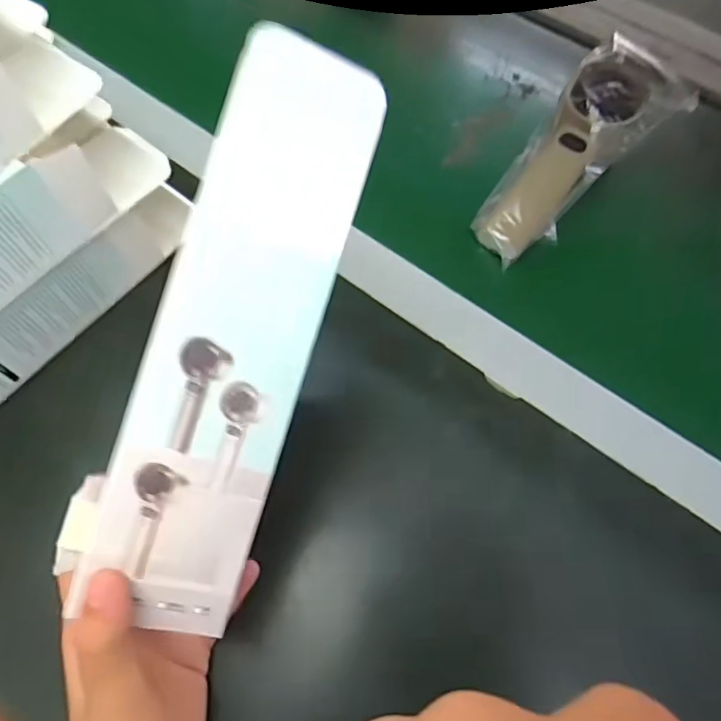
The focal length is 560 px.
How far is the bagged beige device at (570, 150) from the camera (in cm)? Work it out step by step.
Opposite edges: (475, 238), (661, 62)
True size ≈ 18.6 cm
Size in pixels = √((661 − 475)² + (238 − 62)²) = 256 px
Distance = focal length × true size ÷ size in pixels = 560 × 18.6 ÷ 256 = 40.7 cm
